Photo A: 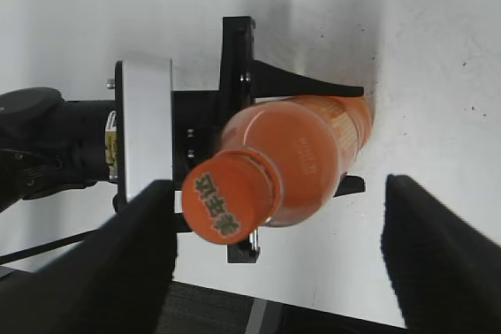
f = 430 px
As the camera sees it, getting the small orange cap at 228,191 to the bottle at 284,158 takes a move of 18 mm to the right, 8 mm up and 29 mm forward.
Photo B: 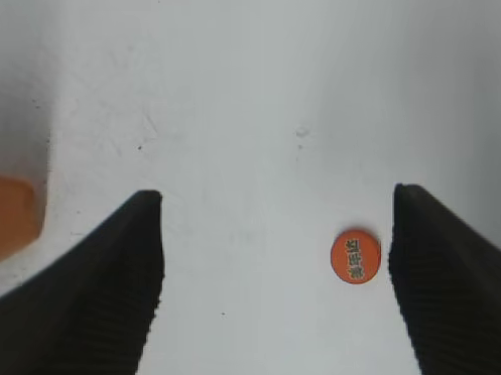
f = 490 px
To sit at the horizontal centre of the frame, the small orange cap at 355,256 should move left.
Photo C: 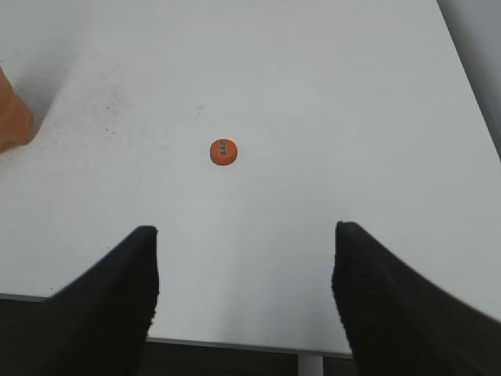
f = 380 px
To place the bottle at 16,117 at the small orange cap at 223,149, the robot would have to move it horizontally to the right in the image.
